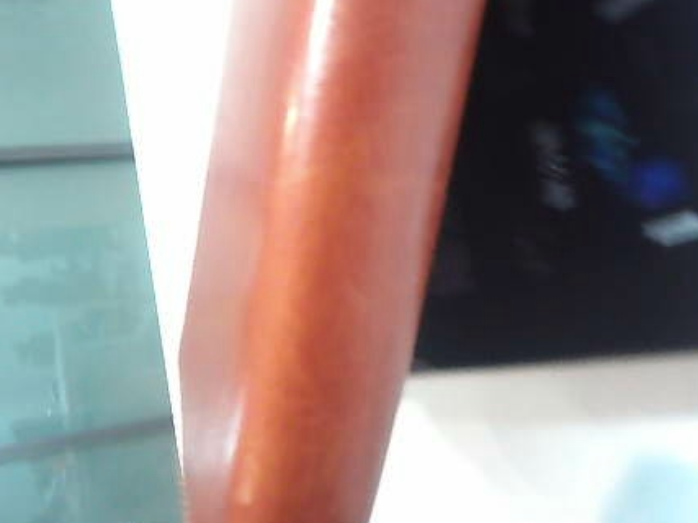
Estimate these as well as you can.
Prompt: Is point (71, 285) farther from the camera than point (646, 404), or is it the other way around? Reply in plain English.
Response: Point (71, 285) lies farther out.

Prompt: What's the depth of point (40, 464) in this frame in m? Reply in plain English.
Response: 2.60 m.

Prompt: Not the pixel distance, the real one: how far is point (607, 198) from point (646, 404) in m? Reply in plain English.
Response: About 0.05 m apart.

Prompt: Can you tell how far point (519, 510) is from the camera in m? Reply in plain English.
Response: I'd estimate 0.20 m.

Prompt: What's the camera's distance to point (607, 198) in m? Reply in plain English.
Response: Approximately 0.12 m.

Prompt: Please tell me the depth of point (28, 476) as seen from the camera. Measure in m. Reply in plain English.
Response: It's roughly 2.59 m from the lens.

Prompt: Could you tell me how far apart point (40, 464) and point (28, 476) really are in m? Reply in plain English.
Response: It comes to 0.05 m.

